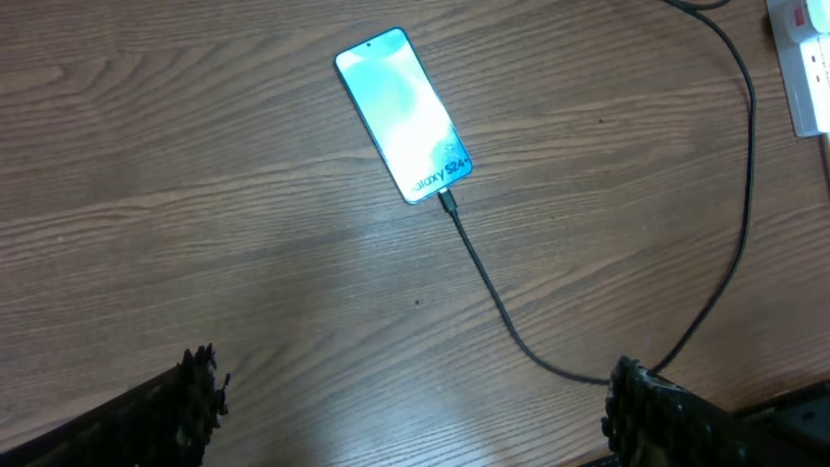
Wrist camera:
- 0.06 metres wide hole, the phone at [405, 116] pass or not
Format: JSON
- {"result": false}
